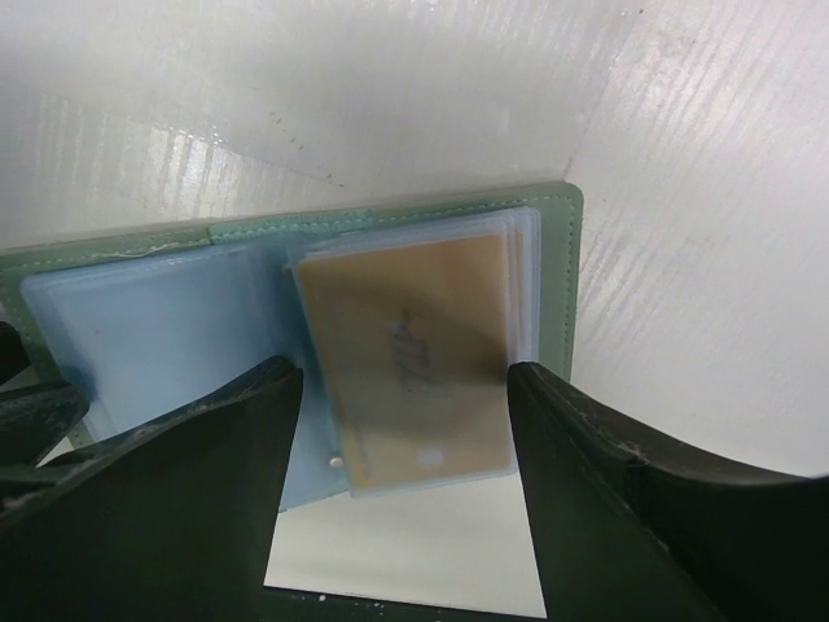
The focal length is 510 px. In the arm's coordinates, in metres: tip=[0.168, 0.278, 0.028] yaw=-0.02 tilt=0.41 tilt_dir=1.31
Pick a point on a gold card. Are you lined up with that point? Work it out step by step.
Gold card: pixel (407, 320)
Where the gripper would land: (402, 367)
Gap right in the picture ≈ 0.001 m
Gap up in the picture ≈ 0.016 m
Picture right, in the arm's axes = (cos(yaw), sin(yaw)) = (cos(-0.02), sin(-0.02)) = (1.000, -0.020)
Picture up, in the arm's axes = (-sin(yaw), cos(yaw)) = (0.020, 1.000)
Move = gap right × picture right + gap up × picture up = 0.001 × (1.000, -0.020) + 0.016 × (0.020, 1.000) = (0.001, 0.016) m
Goal = tip + move = (0.168, 0.278) + (0.001, 0.016) = (0.169, 0.294) m
Distance to move = √(0.001² + 0.016²) = 0.016 m
Lined up (within 0.02 m)? 0.016 < 0.02, so yes
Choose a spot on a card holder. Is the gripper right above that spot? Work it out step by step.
Card holder: pixel (150, 331)
Where the gripper would land: (402, 367)
Gap right in the picture ≈ -0.072 m
Gap up in the picture ≈ 0.013 m
Picture right, in the arm's axes = (cos(yaw), sin(yaw)) = (cos(-0.02), sin(-0.02)) = (1.000, -0.020)
Picture up, in the arm's axes = (-sin(yaw), cos(yaw)) = (0.020, 1.000)
Move = gap right × picture right + gap up × picture up = -0.072 × (1.000, -0.020) + 0.013 × (0.020, 1.000) = (-0.072, 0.014) m
Goal = tip + move = (0.168, 0.278) + (-0.072, 0.014) = (0.096, 0.292) m
Distance to move = √((-0.072)² + 0.014²) = 0.073 m
Lined up (within 0.02 m)? 0.073 ≥ 0.02, so no
